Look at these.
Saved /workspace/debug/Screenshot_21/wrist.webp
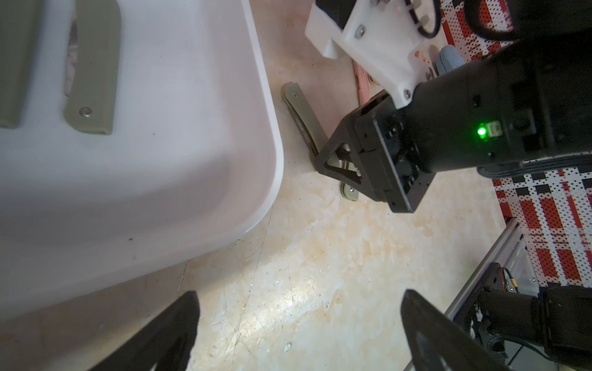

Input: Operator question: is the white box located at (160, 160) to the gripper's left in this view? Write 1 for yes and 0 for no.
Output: 1
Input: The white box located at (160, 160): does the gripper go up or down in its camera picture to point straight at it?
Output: up
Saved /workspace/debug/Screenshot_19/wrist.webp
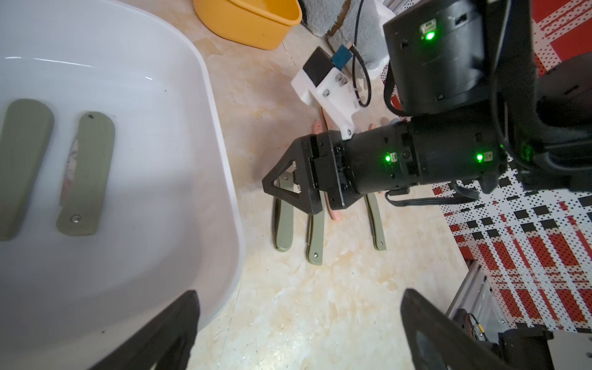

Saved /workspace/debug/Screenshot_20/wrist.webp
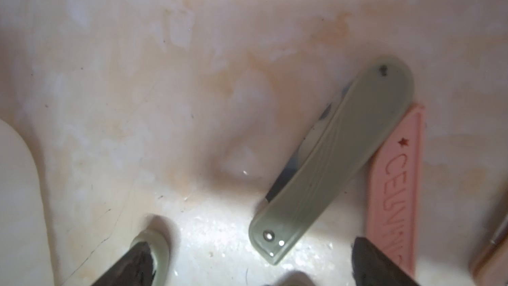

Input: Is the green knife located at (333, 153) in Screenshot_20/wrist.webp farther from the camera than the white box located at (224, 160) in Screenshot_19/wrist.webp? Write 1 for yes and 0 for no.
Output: 0
